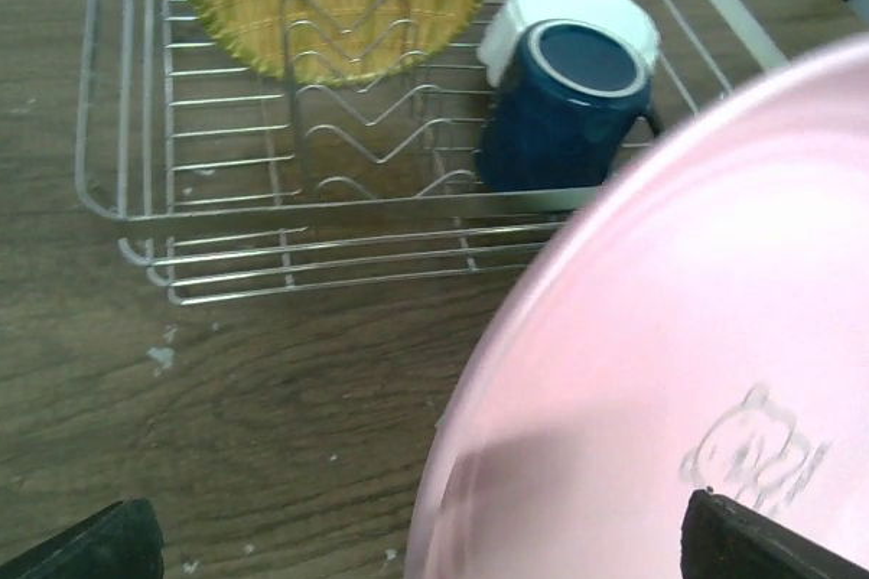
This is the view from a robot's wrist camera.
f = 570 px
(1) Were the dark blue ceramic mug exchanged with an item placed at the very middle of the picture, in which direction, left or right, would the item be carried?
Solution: right
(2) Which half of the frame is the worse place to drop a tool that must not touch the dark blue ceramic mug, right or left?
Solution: right
